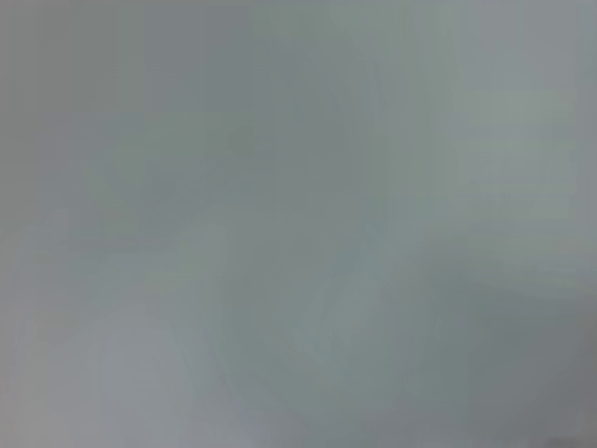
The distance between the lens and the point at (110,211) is 23.9 cm.
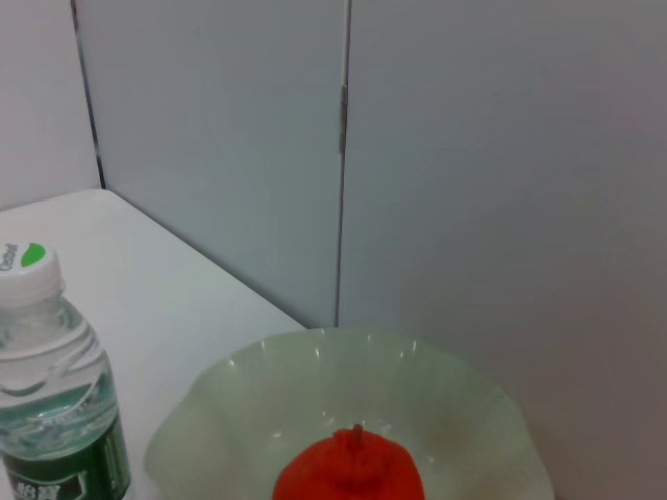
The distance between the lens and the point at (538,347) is 37.5 cm.
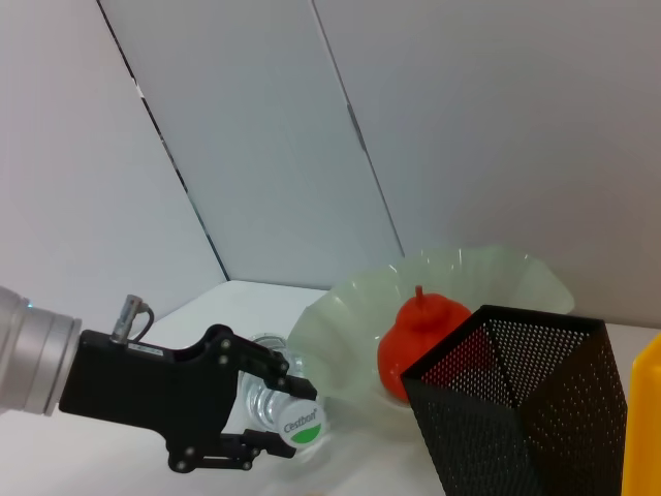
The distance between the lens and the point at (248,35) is 65.2 cm.
